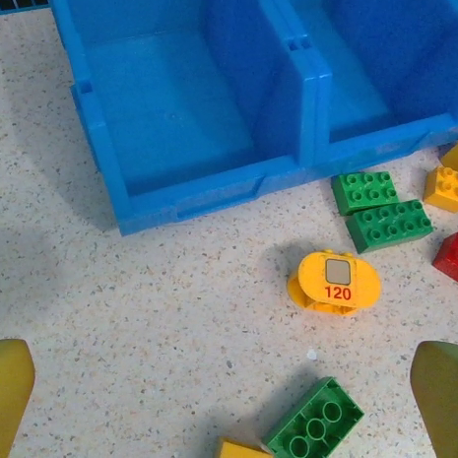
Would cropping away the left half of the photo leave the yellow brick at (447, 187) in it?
yes

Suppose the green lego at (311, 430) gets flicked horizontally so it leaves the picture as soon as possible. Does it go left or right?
right

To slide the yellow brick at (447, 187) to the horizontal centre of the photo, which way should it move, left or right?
left

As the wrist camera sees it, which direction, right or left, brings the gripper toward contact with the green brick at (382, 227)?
right

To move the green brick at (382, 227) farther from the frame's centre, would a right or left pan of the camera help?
left

